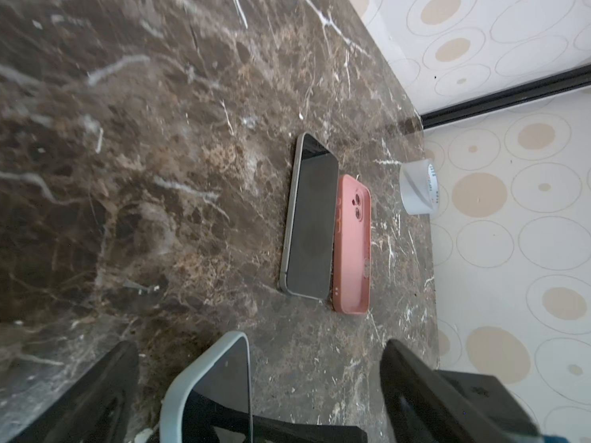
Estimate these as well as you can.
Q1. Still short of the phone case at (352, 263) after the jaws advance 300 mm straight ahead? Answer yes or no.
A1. No

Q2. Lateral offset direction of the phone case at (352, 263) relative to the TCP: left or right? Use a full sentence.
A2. Relative to my fingers, the phone case at (352, 263) is on my right.

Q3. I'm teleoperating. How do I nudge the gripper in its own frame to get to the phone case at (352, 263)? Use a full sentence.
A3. Go 114 mm to the right, 116 mm down and 195 mm forward.

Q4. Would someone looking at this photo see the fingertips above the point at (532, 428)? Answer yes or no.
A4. Yes.

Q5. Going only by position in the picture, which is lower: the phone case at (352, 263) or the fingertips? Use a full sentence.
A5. In the picture, the fingertips appear lower than the phone case at (352, 263).

